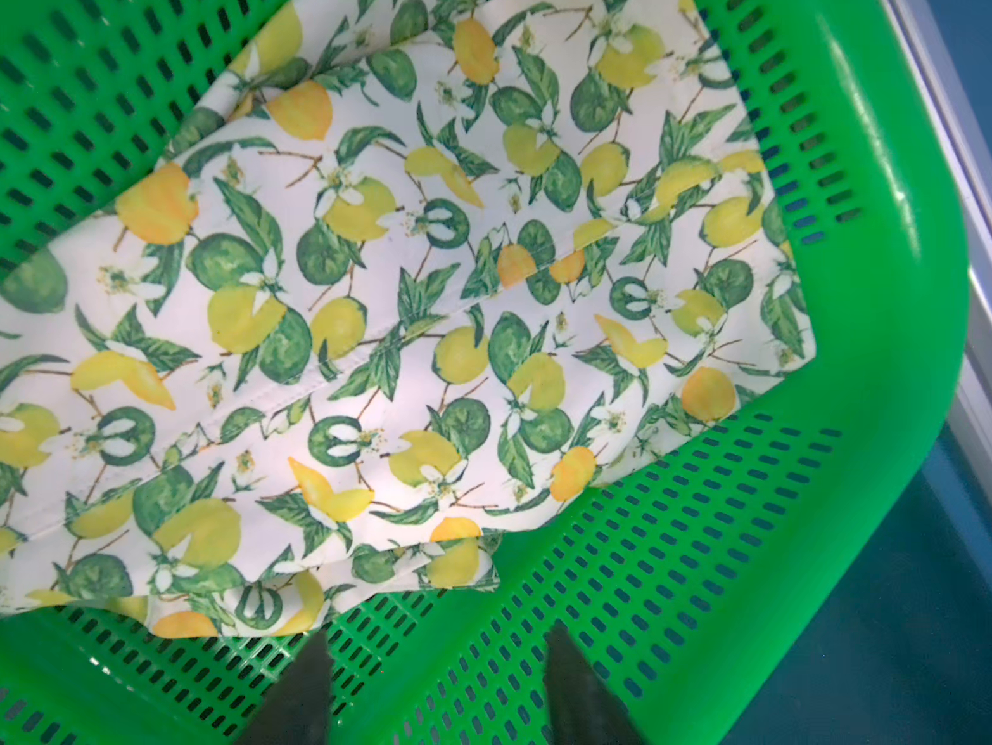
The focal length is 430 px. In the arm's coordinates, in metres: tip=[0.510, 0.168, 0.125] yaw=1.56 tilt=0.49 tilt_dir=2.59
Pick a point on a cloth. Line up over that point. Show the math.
Cloth: at (451, 283)
Spot straight below the gripper: (388, 504)
Error right in the picture ~ 0.024 m
Error up in the picture ~ 0.081 m
Picture right, in the arm's axes = (cos(yaw), sin(yaw)) = (cos(1.56), sin(1.56)) = (0.011, 1.000)
Picture up, in the arm's axes = (-sin(yaw), cos(yaw)) = (-1.000, 0.011)
Move = error right * picture right + error up * picture up = 0.024 * (0.011, 1.000) + 0.081 * (-1.000, 0.011) = (-0.081, 0.025) m
Target = tip + move = (0.510, 0.168) + (-0.081, 0.025) = (0.429, 0.193) m
Length of the move = sqrt((-0.081)**2 + 0.025**2) = 0.085 m
Lined up before moving (within 0.02 m)? 0.085 >= 0.02, so no
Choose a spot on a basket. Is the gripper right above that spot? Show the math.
Basket: at (3, 117)
Spot straight below the gripper: (388, 504)
Error right in the picture ~ -0.112 m
Error up in the picture ~ 0.121 m
Picture right, in the arm's axes = (cos(yaw), sin(yaw)) = (cos(1.56), sin(1.56)) = (0.011, 1.000)
Picture up, in the arm's axes = (-sin(yaw), cos(yaw)) = (-1.000, 0.011)
Move = error right * picture right + error up * picture up = -0.112 * (0.011, 1.000) + 0.121 * (-1.000, 0.011) = (-0.122, -0.111) m
Target = tip + move = (0.510, 0.168) + (-0.122, -0.111) = (0.388, 0.057) m
Length of the move = sqrt((-0.122)**2 + (-0.111)**2) = 0.165 m
Lined up (within 0.02 m)? 0.165 >= 0.02, so no
